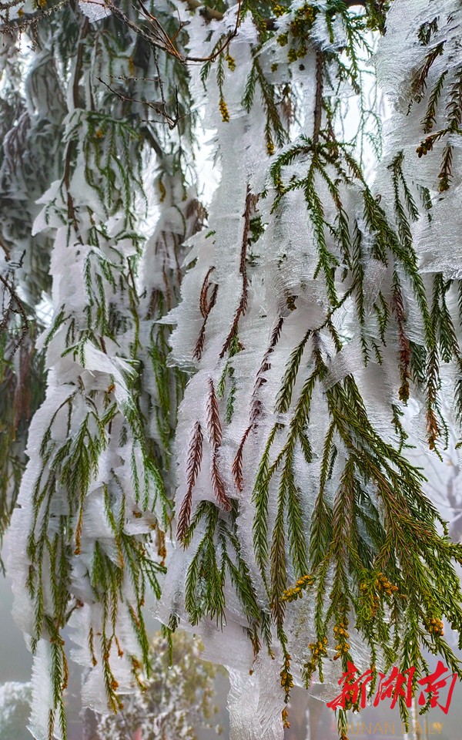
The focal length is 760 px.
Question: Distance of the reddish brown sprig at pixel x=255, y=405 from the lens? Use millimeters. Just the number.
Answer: 765

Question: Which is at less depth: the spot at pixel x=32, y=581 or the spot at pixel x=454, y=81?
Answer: spot at pixel x=454, y=81

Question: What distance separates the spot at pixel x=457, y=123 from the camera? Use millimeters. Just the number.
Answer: 687

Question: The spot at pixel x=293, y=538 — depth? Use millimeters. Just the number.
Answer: 730

